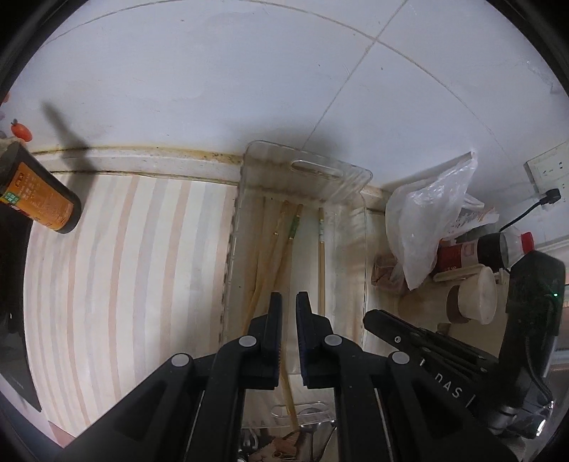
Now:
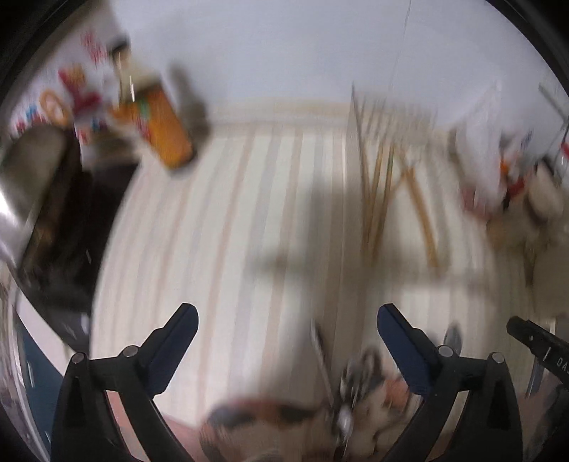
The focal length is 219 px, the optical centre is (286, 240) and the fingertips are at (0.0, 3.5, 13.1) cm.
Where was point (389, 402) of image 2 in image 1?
[280, 453]
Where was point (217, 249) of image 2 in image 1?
[107, 329]
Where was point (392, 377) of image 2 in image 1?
[279, 437]
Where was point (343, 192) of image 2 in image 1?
[230, 251]
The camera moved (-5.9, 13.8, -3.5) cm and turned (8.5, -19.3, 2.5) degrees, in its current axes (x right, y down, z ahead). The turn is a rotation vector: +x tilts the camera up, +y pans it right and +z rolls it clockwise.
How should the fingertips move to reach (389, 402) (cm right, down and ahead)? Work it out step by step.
In image 1: (280, 453)
Lens distortion: too large to triangulate
Depth by eye ≈ 18.8 cm
Right of the camera ≈ 12.6 cm
Down from the camera ≈ 19.5 cm
From the fingertips = (right, down, depth) − fingertips = (12.6, 19.5, 18.8) − (0.0, 3.5, 13.1) = (12.6, 16.0, 5.7) cm
Between the fingers? no
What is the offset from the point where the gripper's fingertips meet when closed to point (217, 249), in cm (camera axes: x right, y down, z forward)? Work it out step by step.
In image 1: (107, 329)
Lens distortion: too large to triangulate
Depth by eye ≈ 27.0 cm
Right of the camera ≈ -8.8 cm
Down from the camera ≈ 1.1 cm
From the fingertips = (right, down, depth) − fingertips = (-8.8, 1.1, 27.0) − (0.0, 3.5, 13.1) = (-8.8, -2.4, 13.9) cm
Between the fingers? no
